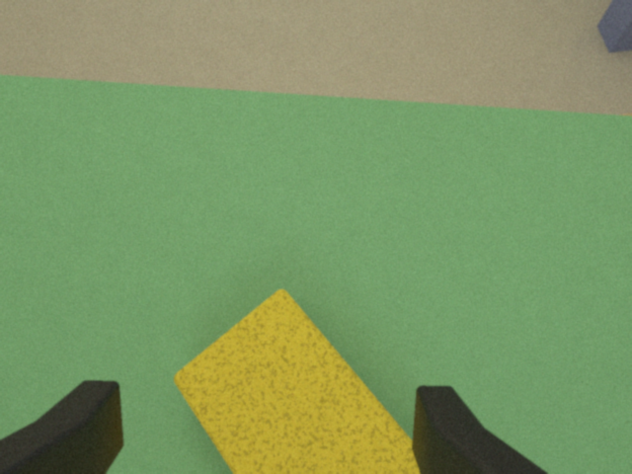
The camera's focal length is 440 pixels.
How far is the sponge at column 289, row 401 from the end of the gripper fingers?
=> 100 millimetres
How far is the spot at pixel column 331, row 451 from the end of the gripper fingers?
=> 100 millimetres
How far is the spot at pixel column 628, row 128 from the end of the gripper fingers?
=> 294 millimetres
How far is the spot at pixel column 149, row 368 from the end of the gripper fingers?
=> 159 millimetres
